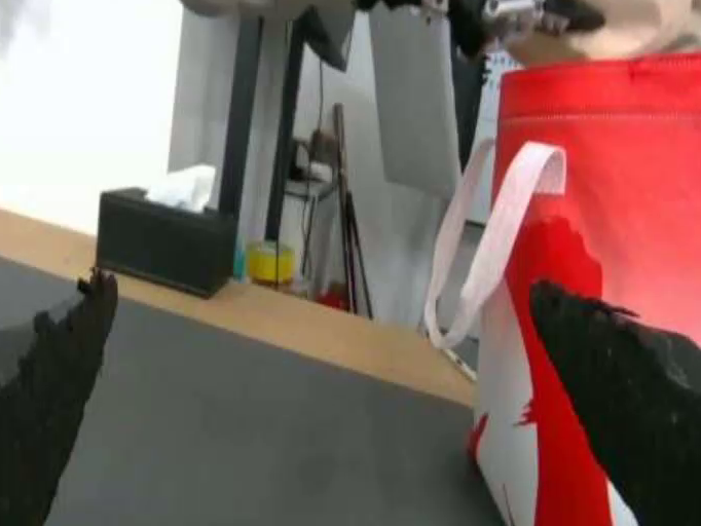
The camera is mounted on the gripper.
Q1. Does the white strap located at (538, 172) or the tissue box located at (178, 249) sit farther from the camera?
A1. The tissue box.

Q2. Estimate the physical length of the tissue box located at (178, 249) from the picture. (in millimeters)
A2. 222mm.

